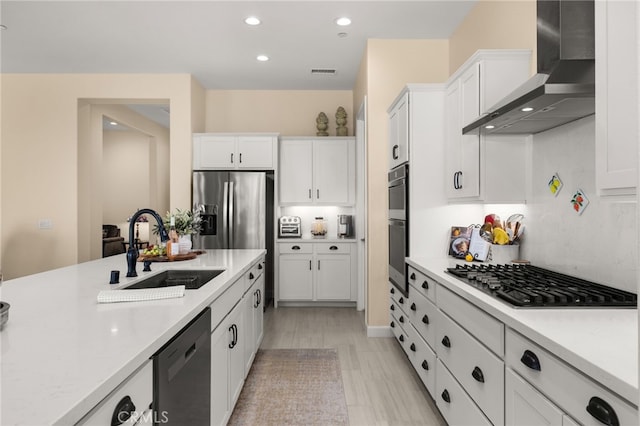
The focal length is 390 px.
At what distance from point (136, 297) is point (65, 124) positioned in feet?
14.7

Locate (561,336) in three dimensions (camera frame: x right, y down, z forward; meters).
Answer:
(0.71, 0.36, 1.14)

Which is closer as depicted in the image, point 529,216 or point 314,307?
point 529,216

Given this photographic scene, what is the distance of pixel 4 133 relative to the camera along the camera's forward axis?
485 cm

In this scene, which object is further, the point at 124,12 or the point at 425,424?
the point at 124,12

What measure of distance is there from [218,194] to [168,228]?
1.95 meters

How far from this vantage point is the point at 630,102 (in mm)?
1185

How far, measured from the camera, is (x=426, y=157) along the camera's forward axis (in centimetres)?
314

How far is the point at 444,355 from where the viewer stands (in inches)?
84.1

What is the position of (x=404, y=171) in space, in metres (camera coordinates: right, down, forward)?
(0.70, -0.34, 3.18)

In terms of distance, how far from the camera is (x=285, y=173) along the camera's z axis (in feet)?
16.9

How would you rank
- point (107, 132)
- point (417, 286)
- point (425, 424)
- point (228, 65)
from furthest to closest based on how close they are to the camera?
1. point (107, 132)
2. point (228, 65)
3. point (417, 286)
4. point (425, 424)

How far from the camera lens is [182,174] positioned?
4.90 m

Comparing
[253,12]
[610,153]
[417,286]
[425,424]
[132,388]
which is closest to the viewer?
[132,388]

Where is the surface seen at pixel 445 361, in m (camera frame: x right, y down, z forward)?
(0.69, 0.82, 2.12)

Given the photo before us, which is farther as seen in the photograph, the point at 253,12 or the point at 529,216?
the point at 253,12

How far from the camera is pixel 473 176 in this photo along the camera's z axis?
259 cm

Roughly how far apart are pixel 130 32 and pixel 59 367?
150 inches

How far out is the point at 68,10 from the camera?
3355 mm

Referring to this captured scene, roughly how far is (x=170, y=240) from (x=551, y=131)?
2.51 metres

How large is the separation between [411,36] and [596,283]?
2918 millimetres

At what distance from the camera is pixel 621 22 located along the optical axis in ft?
4.02

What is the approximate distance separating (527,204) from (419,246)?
2.91 ft
